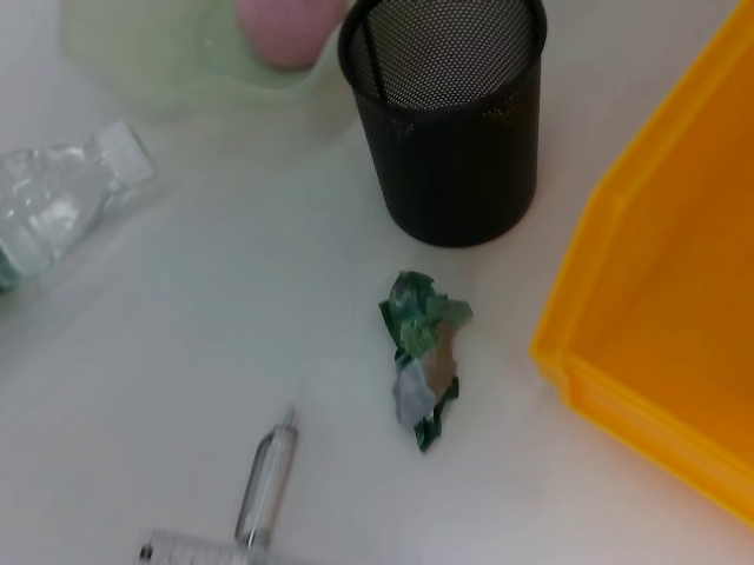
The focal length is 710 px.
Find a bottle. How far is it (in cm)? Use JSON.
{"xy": [59, 188], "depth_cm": 36.6}
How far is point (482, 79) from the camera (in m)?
0.330
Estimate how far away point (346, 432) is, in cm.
31.9
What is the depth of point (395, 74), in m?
0.330
